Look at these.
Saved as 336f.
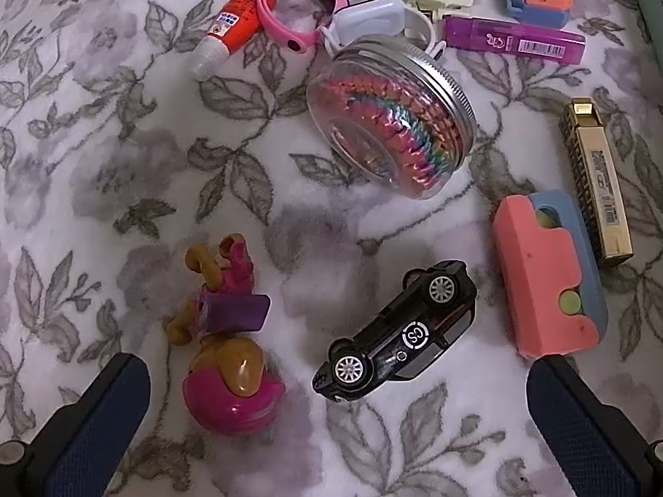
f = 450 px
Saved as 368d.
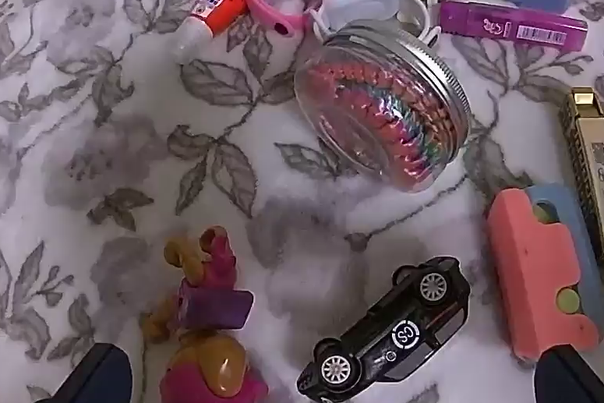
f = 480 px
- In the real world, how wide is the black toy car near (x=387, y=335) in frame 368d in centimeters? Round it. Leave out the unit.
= 3
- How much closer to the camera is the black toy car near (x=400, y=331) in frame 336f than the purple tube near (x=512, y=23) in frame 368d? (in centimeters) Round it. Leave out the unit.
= 6
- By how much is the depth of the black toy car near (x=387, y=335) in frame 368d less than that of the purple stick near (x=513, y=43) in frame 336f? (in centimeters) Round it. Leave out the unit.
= 6
